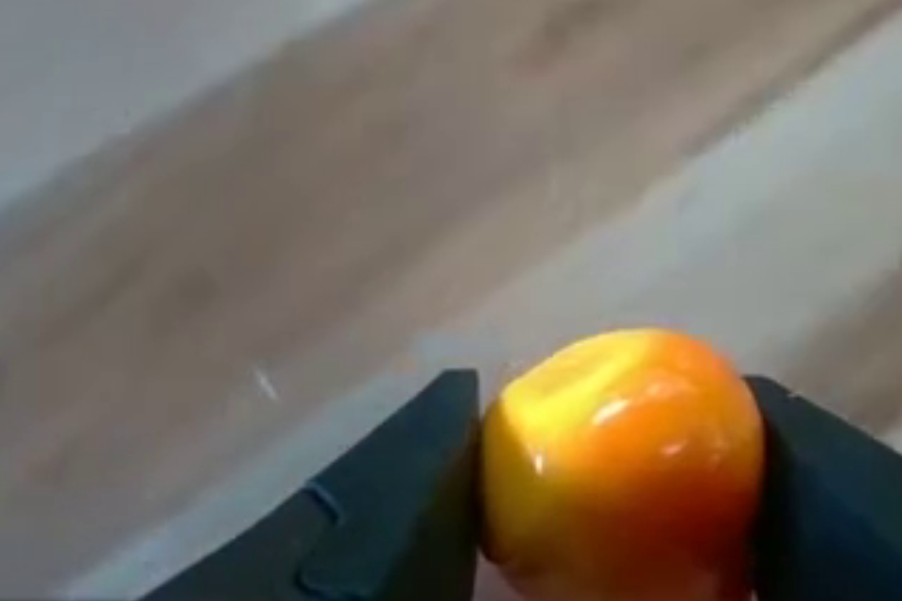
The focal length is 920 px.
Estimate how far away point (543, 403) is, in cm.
8.6
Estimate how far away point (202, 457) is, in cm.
10.6
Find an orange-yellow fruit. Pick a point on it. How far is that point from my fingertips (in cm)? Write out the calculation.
Where the fingertips would meet: at (598, 423), depth ≈ 11.0 cm
Orange-yellow fruit: at (625, 437), depth ≈ 8.1 cm
Forward = object depth - fingertip depth = 8.1 - 11.0 = -2.9 cm
Right of the fingertips ≈ 0.0 cm
Down from the fingertips ≈ -0.4 cm
Total distance = √(forward² + right² + down²) = √((-2.9)² + 0.0² + (-0.4)²) = 2.9 cm
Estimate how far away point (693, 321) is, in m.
0.117
